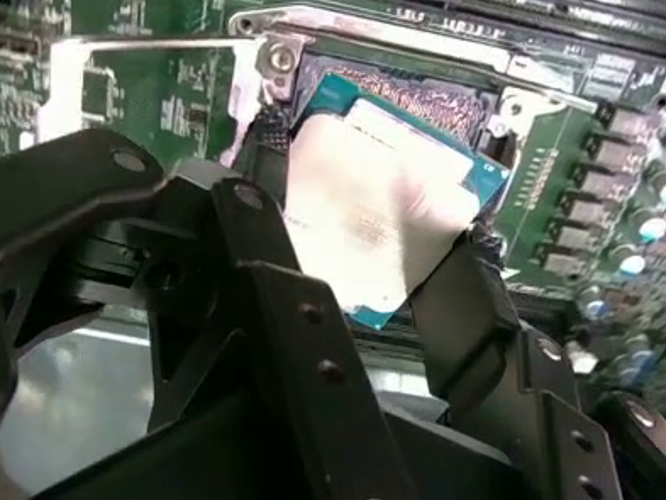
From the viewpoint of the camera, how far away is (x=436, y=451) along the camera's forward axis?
0.086m

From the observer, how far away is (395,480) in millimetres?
67

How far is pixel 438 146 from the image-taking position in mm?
141

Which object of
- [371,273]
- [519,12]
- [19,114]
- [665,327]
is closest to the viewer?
[371,273]

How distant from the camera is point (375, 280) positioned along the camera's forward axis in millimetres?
158

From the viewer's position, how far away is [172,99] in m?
0.205

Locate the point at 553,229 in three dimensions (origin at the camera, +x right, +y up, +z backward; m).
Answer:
(0.073, 0.007, -0.225)

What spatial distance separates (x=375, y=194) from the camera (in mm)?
145

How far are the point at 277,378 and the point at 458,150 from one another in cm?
8.4

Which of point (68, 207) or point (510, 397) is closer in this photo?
point (68, 207)

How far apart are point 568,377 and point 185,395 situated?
0.211ft

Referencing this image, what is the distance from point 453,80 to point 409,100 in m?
0.014

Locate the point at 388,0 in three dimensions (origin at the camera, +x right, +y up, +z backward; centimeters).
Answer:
(1.5, 6.9, -18.6)

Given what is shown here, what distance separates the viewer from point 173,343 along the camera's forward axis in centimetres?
10.8

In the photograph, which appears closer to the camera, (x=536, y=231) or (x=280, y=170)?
(x=280, y=170)

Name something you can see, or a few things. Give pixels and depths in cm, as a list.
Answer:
- cpu (360,199): 14.5 cm
- cover (139,88): 20.3 cm

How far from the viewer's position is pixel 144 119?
0.685 feet

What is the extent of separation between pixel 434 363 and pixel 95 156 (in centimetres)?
7.9
